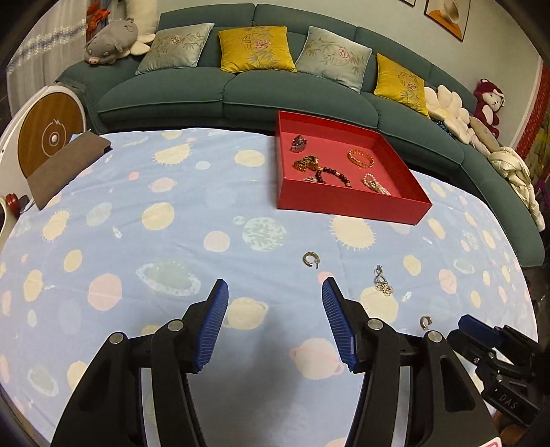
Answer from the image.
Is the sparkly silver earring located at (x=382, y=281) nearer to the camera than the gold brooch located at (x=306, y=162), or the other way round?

the sparkly silver earring

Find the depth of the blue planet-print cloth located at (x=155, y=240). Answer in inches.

approximately 8.5 inches

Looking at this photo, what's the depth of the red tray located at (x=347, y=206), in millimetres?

approximately 272 millimetres

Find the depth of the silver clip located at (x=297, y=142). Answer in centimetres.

approximately 37.5 centimetres

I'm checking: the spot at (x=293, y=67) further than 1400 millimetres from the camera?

no

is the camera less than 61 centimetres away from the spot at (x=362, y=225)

yes

